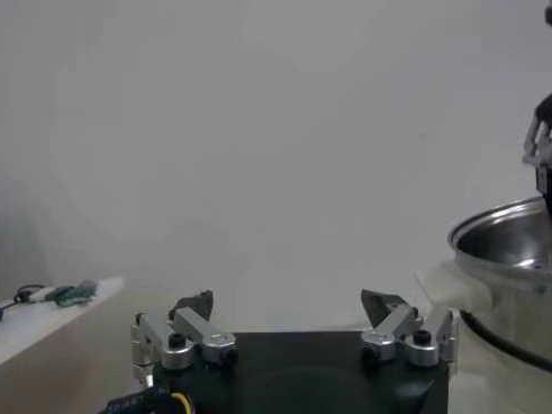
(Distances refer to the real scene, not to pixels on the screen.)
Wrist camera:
**Question:** Measure the spot at 351,181 to the spot at 35,123, straight line.
**Answer:** 613mm

**Question:** Estimate the camera's range to the spot at 193,239.
**Answer:** 707mm

**Question:** Report the depth value at the spot at 290,254.
**Answer:** 696mm

**Question:** How far away from the viewer does the spot at 35,123 sit?
**Answer:** 702mm

**Question:** I need to know if the spot at 351,181 is closer than 900mm to the camera. Yes or no?
**Answer:** yes

**Question:** I'm wondering how far the spot at 290,254 is from the spot at 193,239.
**Answer:** 187mm

**Question:** What is the depth value of the spot at 250,326?
**Answer:** 725mm

**Question:** From the camera, how far is the spot at 243,259?
**Answer:** 705mm

